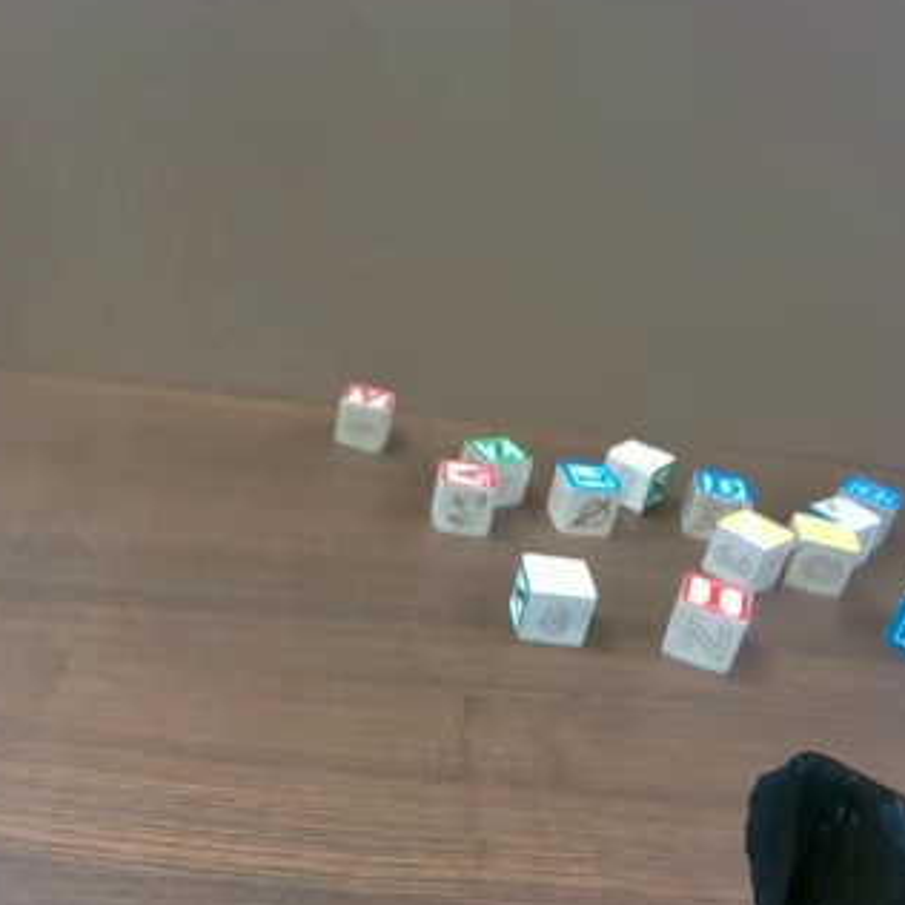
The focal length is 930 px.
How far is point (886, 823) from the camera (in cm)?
7.7
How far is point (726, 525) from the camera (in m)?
0.486
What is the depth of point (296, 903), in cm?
28.9
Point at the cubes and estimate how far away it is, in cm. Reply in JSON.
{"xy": [557, 597], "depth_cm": 41.3}
